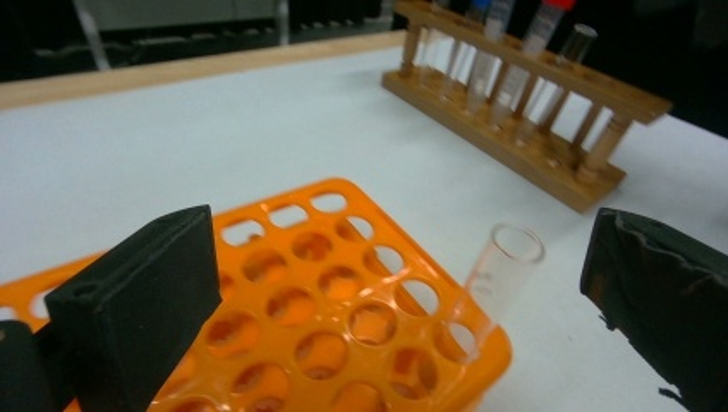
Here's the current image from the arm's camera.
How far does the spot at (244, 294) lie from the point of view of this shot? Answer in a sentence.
From the lens, the spot at (244, 294) is about 14.3cm away.
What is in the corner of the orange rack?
A clear, open tube
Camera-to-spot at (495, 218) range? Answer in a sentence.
Looking through the camera, the spot at (495, 218) is about 26.8cm away.
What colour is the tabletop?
White, with a light wooden edge
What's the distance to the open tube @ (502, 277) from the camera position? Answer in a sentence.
The depth of the open tube @ (502, 277) is 10.3cm.
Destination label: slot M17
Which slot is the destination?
The destination is slot M17.
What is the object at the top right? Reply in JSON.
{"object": "wooden test tube rack"}
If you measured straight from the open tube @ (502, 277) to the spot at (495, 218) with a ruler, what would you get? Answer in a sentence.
The straight-line distance between the open tube @ (502, 277) and the spot at (495, 218) is 17.4cm.
